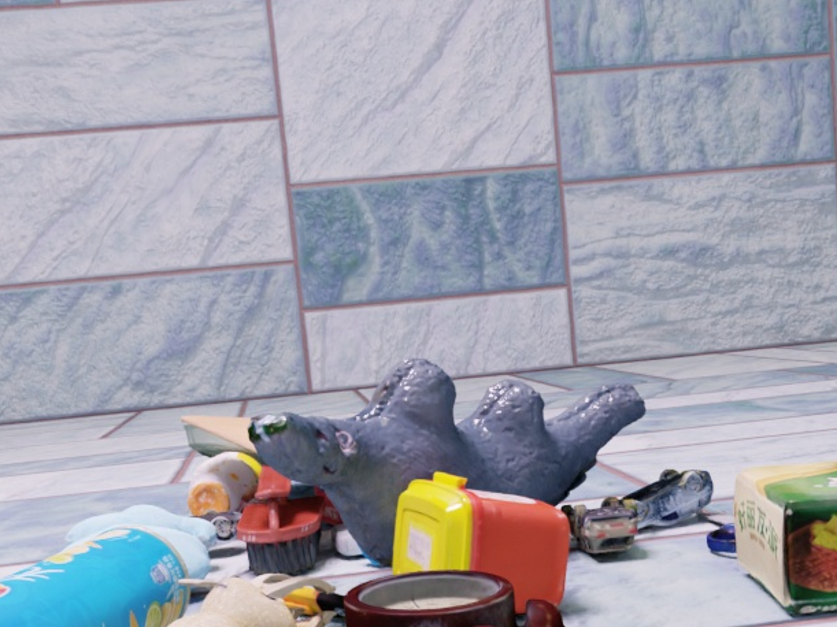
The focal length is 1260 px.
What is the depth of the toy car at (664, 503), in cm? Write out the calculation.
Opposite edges: (603, 506), (713, 482)
Real size parallel to the image plane ≈ 8.3 cm
Size in the image = √((713 − 603)² + (506 − 482)²) = 113 px
Depth = focal length × real size / size in the image = 1260 × 8.3 / 113 = 92.5 cm
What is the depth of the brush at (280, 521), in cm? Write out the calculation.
Opposite edges: (266, 466), (266, 574)
Real size parallel to the image plane ≈ 7.9 cm
Size in the image = 574 − 466 = 108 px
Depth = focal length × real size / size in the image = 1260 × 7.9 / 108 = 92.2 cm
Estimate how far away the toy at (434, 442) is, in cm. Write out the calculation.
Opposite edges: (249, 437), (643, 402)
Real size parallel to the image plane ≈ 25.8 cm
Size in the image = √((643 − 249)² + (437 − 402)²) = 396 px
Depth = focal length × real size / size in the image = 1260 × 25.8 / 396 = 82.1 cm
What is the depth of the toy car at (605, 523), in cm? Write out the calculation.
Opposite edges: (561, 511), (637, 511)
Real size parallel to the image plane ≈ 5.2 cm
Size in the image = 637 − 561 = 76 px
Depth = focal length × real size / size in the image = 1260 × 5.2 / 76 = 86.2 cm
